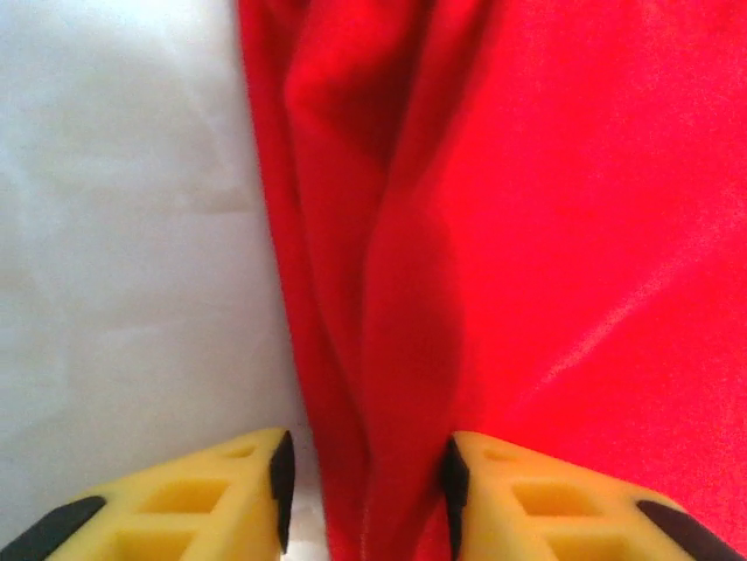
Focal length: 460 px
Aligning the claw with the red cloth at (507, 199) in the end effector's frame takes 31 mm to the right and 44 mm up.
Seen from the camera, the red cloth lies at a depth of 103 mm.
